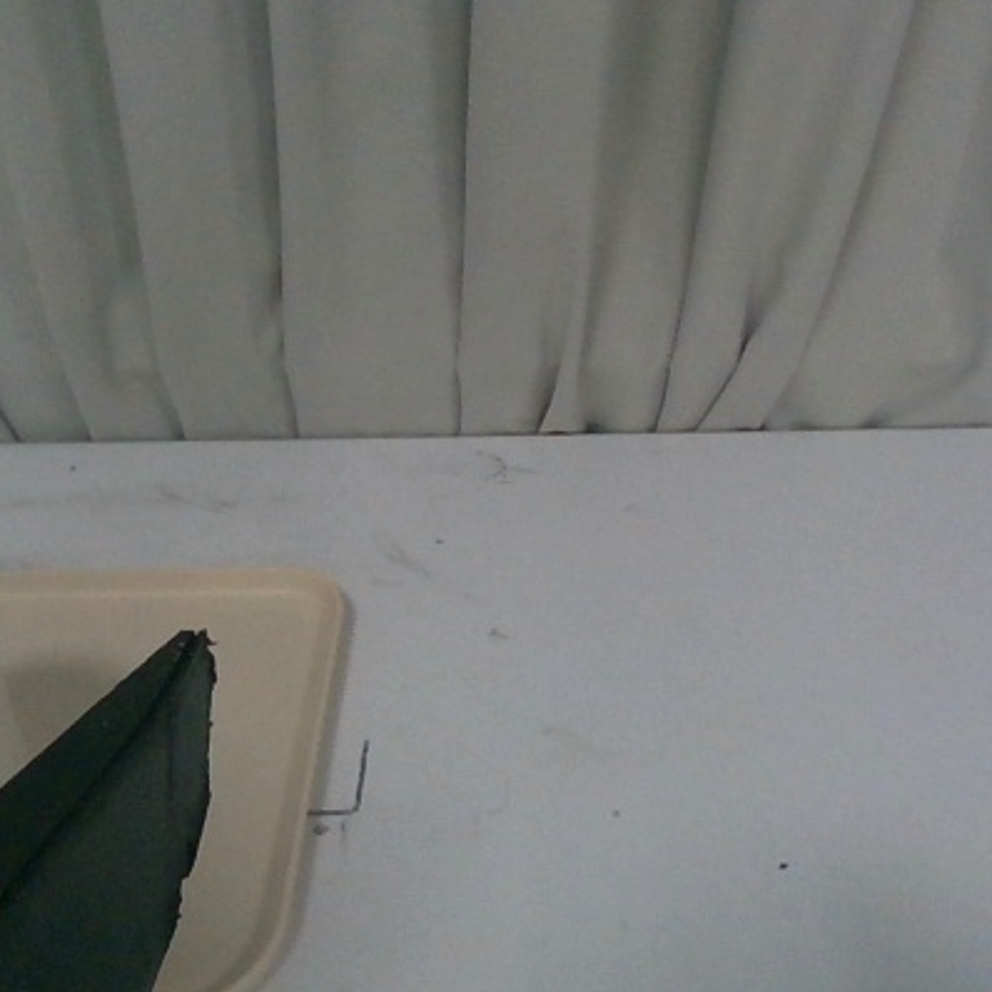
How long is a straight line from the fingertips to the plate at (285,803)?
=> Close to 33.0 cm.
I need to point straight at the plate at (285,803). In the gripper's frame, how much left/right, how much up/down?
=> Move 9.2 cm to the left and 25.8 cm down.
